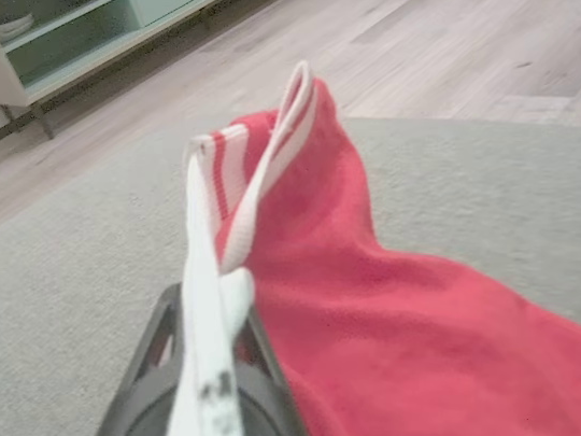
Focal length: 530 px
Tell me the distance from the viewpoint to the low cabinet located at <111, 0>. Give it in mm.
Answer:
It's roughly 1962 mm from the lens.
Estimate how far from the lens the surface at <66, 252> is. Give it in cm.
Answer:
The camera is 34.1 cm from the surface at <66, 252>.
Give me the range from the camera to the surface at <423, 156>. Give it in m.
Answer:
It's about 0.326 m away.
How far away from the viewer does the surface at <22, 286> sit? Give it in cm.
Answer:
I'd estimate 31.9 cm.
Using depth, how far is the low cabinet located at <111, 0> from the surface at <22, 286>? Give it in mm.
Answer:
Close to 1920 mm.
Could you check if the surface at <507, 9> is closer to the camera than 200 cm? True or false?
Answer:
True
